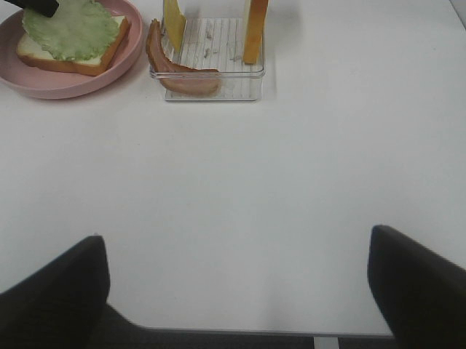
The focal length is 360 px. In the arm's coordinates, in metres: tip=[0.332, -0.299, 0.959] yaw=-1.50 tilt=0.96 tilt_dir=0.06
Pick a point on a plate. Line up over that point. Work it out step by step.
Plate: pixel (36, 83)
Going straight down, the gripper lands at: (222, 347)
Gap right in the picture ≈ -0.236 m
Gap up in the picture ≈ 0.301 m
Picture right, in the arm's axes = (cos(yaw), sin(yaw)) = (cos(-1.50), sin(-1.50)) = (0.071, -0.997)
Picture up, in the arm's axes = (-sin(yaw), cos(yaw)) = (0.997, 0.071)
Move = gap right * picture right + gap up * picture up = -0.236 * (0.071, -0.997) + 0.301 * (0.997, 0.071) = (0.283, 0.257) m
Target = tip + move = (0.332, -0.299) + (0.283, 0.257) = (0.615, -0.042) m
Length of the move = sqrt(0.283^2 + 0.257^2) = 0.382 m
Lined up to begin with (within 0.02 m)? 0.382 >= 0.02, so no
